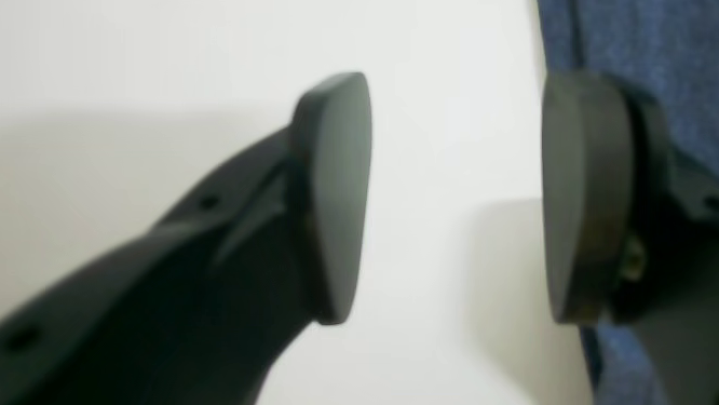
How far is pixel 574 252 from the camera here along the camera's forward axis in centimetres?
8.4

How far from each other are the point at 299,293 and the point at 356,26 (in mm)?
104

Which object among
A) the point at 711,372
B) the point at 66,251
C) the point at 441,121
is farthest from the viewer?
the point at 66,251

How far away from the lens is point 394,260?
18.9 cm

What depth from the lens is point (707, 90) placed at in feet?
0.503

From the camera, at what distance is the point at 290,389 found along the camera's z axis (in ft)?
0.677

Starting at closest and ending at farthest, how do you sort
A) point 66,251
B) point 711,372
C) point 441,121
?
point 711,372, point 441,121, point 66,251

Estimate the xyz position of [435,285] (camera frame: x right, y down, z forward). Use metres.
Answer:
(0.025, 0.026, 0.186)

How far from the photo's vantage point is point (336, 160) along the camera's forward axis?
3.99 inches

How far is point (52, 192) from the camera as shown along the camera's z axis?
21.7cm

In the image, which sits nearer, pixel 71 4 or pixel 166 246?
pixel 166 246

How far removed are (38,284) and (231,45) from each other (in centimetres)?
10.6

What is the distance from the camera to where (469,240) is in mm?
181

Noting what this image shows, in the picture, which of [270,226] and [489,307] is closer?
[270,226]

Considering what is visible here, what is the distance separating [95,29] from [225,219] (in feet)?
0.486

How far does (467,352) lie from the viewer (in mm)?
188

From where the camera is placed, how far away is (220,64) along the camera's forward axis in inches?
7.59

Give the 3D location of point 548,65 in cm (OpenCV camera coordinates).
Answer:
(5.6, -4.0, 16.4)

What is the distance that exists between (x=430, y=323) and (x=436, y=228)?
31 mm

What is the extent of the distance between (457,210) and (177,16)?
0.107 meters

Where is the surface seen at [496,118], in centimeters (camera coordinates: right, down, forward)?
(4.1, -2.5, 17.2)

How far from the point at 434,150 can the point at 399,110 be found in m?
0.016
